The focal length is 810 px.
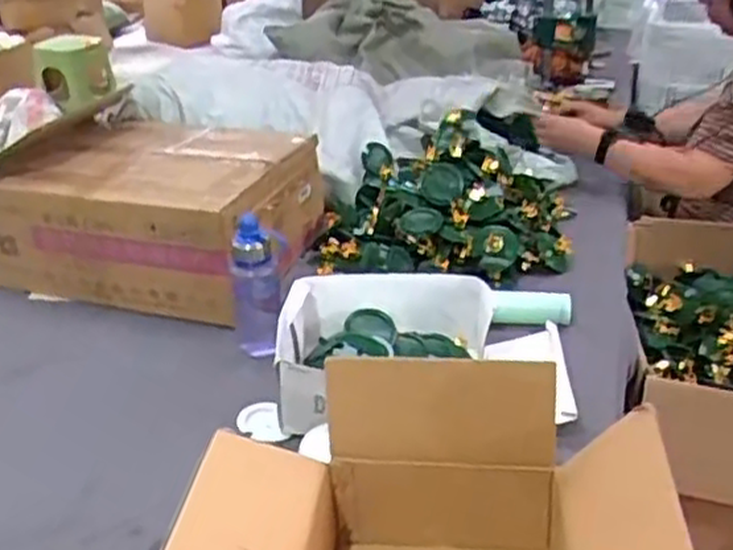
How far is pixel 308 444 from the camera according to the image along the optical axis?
101.2 centimetres

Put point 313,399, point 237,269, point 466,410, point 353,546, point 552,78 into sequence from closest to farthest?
point 466,410 < point 353,546 < point 313,399 < point 237,269 < point 552,78

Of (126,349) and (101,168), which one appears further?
(101,168)

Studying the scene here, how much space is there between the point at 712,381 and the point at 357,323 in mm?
575

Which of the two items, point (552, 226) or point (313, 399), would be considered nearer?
point (313, 399)

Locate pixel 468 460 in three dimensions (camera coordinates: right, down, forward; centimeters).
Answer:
(10.4, 19.0, 83.5)

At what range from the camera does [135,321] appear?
4.479 ft

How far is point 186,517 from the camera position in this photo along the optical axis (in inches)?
28.30

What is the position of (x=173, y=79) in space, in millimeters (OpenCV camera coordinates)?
(-422, -426, 1774)

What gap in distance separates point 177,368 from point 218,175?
325mm

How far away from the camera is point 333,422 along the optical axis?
0.855 metres

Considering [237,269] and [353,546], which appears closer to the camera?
[353,546]

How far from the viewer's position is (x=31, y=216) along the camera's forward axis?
140.0 centimetres

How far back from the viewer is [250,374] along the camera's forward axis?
1.212 metres

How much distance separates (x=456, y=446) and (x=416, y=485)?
70mm

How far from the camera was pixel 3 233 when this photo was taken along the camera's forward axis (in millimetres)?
1435

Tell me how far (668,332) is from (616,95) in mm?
716

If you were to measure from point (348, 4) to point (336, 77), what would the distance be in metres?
0.737

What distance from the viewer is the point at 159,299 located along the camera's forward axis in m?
1.373

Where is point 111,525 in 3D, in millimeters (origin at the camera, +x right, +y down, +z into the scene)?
(-324, 318, 1030)

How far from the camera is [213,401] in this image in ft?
3.835

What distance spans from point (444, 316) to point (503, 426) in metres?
0.411

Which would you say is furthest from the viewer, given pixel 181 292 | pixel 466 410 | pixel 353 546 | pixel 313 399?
pixel 181 292
